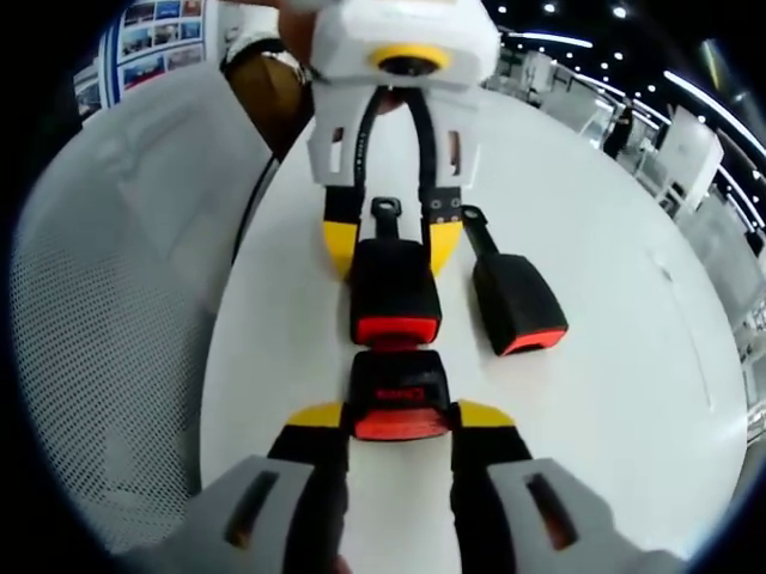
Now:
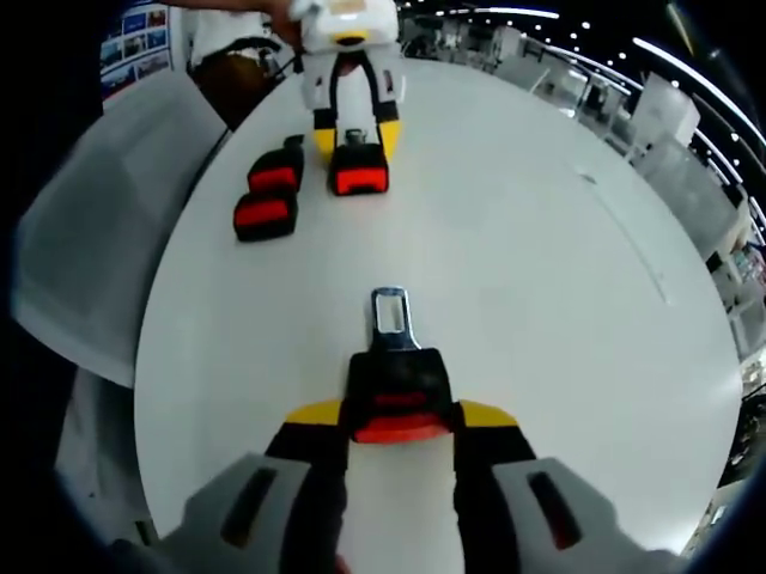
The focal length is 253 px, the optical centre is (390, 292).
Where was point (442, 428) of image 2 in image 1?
on the gripper
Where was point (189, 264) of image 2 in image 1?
[258, 449]
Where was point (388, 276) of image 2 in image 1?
hidden
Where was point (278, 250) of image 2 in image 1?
[421, 457]
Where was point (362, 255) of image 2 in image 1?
hidden
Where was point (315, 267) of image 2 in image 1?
hidden
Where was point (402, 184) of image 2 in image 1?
hidden
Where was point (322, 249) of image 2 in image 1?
hidden
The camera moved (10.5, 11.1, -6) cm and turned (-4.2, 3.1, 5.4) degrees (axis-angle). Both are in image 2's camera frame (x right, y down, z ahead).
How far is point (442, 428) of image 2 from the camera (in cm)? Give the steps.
In image 1: it moves with the camera, so can't triangulate
Depth ~ 10.4 cm
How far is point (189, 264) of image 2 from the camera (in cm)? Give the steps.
In image 1: (258, 449)
Lens distortion: too large to triangulate
Depth ~ 16.9 cm
